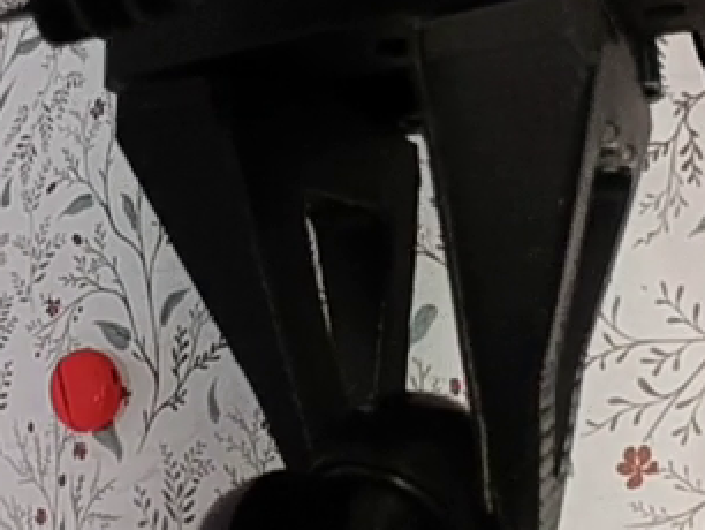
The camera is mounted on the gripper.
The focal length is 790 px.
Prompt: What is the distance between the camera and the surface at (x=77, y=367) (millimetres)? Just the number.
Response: 448

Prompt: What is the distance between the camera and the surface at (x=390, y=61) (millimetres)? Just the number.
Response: 102

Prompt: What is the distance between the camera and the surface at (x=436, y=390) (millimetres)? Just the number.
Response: 374

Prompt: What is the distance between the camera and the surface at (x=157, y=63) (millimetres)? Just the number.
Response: 101

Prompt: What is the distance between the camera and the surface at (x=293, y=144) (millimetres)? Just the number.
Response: 113

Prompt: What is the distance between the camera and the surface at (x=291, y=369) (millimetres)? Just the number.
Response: 109

